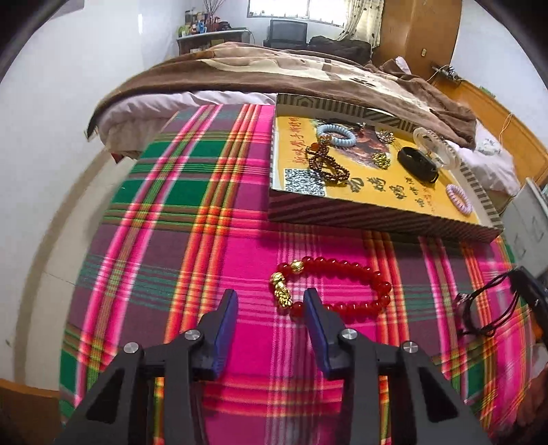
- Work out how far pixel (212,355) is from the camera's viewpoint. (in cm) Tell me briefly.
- 7.0 centimetres from the camera.
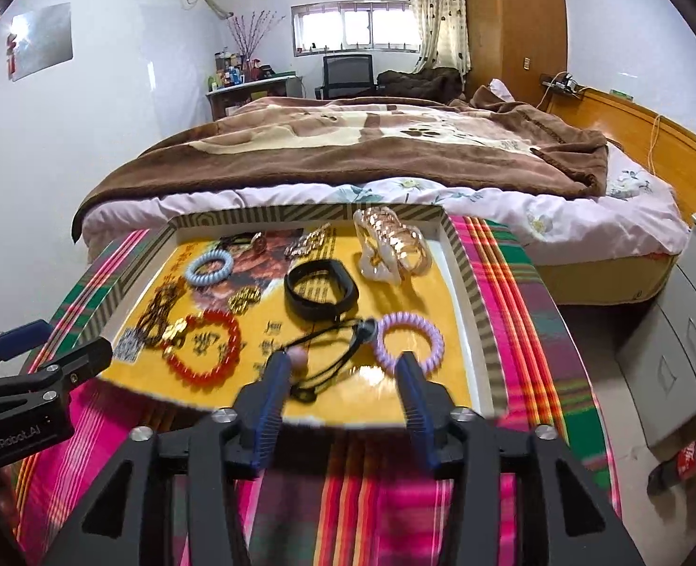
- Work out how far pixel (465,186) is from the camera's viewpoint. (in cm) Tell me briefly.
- 56.3 centimetres from the camera.
